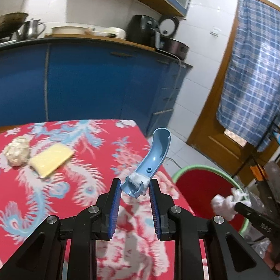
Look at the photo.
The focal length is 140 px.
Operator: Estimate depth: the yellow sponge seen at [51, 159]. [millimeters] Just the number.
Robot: 226
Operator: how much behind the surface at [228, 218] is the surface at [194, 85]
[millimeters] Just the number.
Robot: 1053
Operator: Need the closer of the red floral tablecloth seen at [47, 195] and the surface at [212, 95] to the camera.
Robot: red floral tablecloth seen at [47, 195]
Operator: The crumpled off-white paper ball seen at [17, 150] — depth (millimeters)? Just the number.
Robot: 186
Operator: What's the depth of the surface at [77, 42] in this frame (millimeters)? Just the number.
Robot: 419
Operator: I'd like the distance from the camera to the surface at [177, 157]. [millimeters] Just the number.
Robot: 1278
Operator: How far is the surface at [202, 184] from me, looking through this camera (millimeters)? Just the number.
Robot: 409
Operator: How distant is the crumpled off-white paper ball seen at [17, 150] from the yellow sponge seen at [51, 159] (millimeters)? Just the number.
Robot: 73
